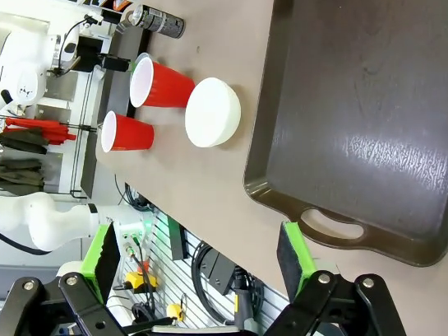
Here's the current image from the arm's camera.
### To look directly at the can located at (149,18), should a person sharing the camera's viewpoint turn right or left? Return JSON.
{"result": "left"}

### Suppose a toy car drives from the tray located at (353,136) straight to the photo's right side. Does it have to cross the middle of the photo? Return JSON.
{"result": "no"}

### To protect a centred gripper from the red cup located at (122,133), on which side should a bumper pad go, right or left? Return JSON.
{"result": "left"}

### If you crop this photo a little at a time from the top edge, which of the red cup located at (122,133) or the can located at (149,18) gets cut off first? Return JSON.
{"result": "the can"}

